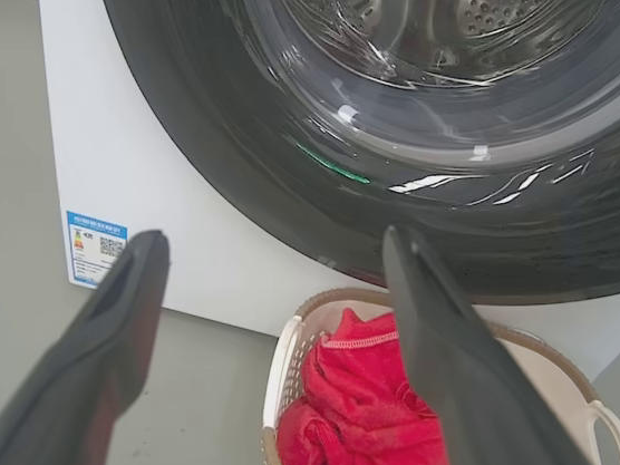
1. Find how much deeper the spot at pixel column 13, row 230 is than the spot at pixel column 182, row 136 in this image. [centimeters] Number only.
26.3
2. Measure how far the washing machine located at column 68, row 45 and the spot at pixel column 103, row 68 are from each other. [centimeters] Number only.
3.5
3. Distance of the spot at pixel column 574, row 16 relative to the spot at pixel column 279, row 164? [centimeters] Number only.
25.0
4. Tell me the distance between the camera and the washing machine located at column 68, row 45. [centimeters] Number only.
44.2
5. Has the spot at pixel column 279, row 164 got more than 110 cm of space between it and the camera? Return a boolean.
False
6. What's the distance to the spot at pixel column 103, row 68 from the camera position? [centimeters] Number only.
45.4
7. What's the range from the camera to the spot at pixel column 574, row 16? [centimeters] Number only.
39.2
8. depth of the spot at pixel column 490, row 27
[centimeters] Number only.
41.6
